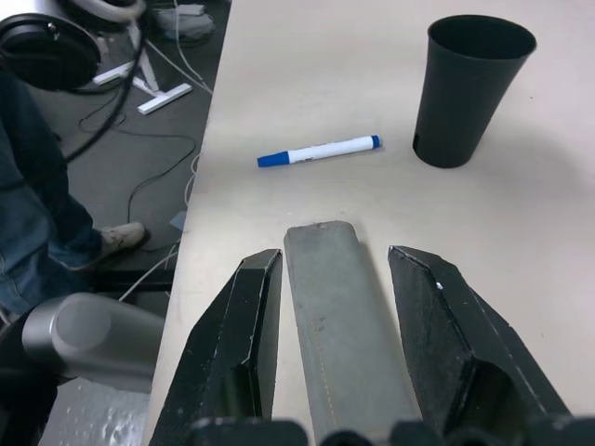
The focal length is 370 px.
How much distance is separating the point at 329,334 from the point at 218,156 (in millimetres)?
220

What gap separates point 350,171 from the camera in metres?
0.342

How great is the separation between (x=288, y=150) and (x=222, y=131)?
8.9 cm

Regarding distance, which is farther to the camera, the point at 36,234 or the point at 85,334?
the point at 36,234

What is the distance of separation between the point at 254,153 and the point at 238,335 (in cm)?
32.0

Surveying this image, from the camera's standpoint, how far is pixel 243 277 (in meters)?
0.077

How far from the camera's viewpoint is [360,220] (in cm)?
30.7

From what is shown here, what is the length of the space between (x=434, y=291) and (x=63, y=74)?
278 mm

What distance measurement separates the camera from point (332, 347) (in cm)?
22.5

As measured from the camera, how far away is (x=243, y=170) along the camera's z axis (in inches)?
13.96

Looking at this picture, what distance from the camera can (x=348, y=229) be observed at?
278 mm

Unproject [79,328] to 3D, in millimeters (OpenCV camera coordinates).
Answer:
(-223, 109, 382)

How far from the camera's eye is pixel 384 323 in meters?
0.242

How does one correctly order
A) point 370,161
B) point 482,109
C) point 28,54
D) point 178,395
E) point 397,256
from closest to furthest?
point 178,395
point 397,256
point 28,54
point 482,109
point 370,161

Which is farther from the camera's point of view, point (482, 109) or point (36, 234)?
point (36, 234)

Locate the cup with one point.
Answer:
(473, 88)

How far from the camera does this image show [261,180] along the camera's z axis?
34.4 cm

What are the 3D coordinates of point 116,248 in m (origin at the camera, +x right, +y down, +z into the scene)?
(-0.506, 0.068, 1.053)
